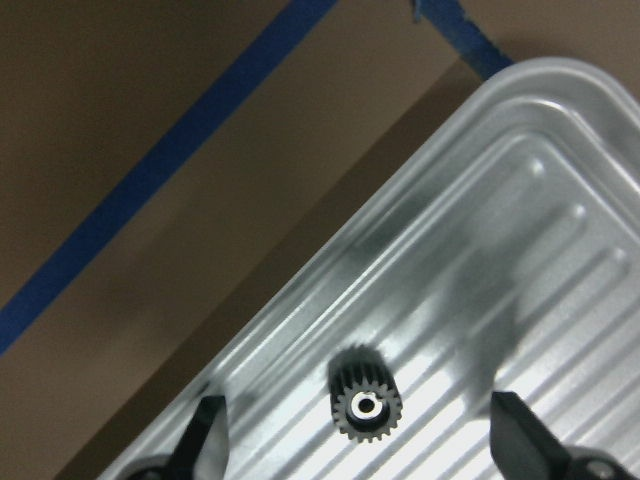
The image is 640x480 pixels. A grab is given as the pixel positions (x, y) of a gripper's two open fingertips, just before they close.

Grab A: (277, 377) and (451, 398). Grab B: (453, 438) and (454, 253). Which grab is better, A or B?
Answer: A

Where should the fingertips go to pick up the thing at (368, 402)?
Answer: [[295, 406], [432, 383]]

